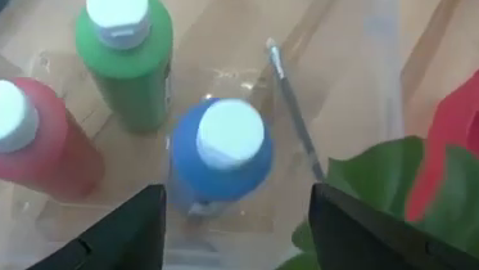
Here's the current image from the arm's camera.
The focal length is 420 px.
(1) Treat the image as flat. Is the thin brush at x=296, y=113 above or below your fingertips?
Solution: above
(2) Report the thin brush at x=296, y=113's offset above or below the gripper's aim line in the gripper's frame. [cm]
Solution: down by 5.4 cm
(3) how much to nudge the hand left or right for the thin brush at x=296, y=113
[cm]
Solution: right by 6.7 cm
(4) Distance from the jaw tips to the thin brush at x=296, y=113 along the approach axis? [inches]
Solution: approx. 9.4 in
